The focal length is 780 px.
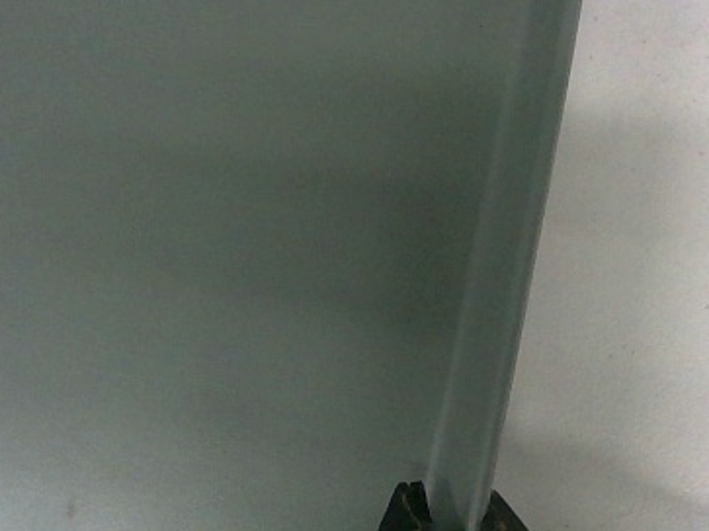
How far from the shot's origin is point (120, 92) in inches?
5.29

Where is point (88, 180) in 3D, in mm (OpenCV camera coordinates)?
(-43, -14, 130)

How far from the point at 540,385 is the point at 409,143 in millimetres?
43

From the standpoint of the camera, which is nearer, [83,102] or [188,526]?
[188,526]

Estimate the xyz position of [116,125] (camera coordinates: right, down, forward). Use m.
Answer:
(-0.039, -0.023, 0.133)

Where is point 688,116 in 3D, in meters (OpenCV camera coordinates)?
(0.057, -0.025, 0.136)

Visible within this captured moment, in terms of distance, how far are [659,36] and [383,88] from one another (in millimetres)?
52

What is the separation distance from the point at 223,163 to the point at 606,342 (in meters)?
0.07

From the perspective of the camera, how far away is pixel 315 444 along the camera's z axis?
110 mm

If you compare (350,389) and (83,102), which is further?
(83,102)

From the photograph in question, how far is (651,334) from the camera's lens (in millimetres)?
126

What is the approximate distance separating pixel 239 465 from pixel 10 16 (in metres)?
0.09

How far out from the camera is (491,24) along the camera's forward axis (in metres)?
0.12

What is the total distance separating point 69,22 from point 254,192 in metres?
0.05

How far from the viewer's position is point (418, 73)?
12.5 cm

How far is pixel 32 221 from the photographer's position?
0.13 metres

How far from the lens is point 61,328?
12.2 centimetres

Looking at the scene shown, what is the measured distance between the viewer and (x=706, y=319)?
0.13 metres

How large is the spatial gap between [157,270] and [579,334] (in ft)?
0.22

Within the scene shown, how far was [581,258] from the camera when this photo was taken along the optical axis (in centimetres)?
13.0
